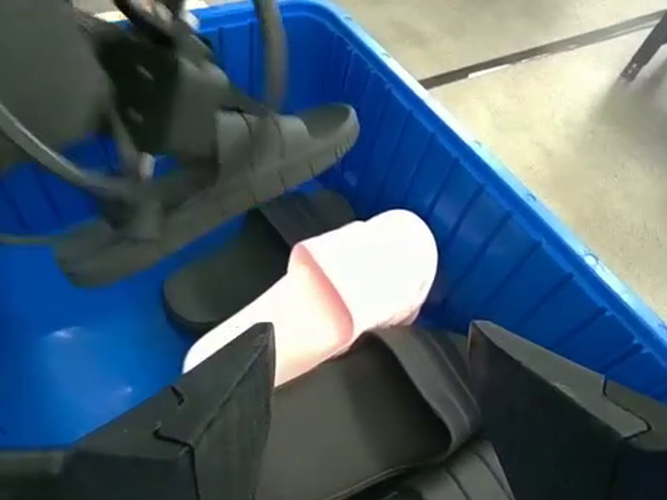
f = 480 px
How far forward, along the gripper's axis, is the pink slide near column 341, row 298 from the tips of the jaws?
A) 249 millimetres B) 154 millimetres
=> A) 249 millimetres
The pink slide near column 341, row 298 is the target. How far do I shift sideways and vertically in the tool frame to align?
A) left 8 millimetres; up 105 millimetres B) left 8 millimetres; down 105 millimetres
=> B) left 8 millimetres; down 105 millimetres
